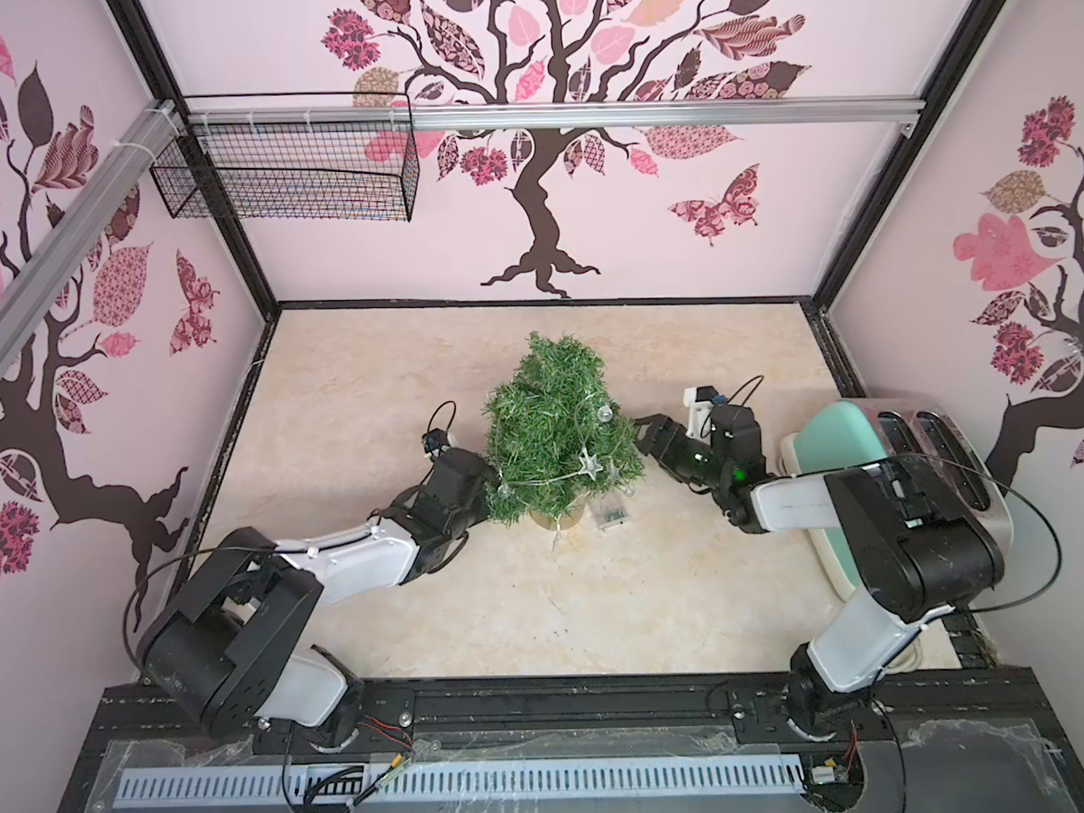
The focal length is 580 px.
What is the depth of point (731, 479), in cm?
76.9
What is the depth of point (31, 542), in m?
0.671
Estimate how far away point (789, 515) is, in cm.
66.2
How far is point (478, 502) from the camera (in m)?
0.817
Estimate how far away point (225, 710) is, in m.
0.428
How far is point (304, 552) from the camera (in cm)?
50.8
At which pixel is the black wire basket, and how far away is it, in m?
(368, 172), 0.817 m
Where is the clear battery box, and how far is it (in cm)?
(612, 512), 93.0 cm
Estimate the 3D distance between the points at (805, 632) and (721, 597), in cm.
11.6
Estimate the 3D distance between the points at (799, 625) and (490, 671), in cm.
44.3
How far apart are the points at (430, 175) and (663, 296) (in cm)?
55.8
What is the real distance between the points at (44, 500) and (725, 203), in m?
1.156
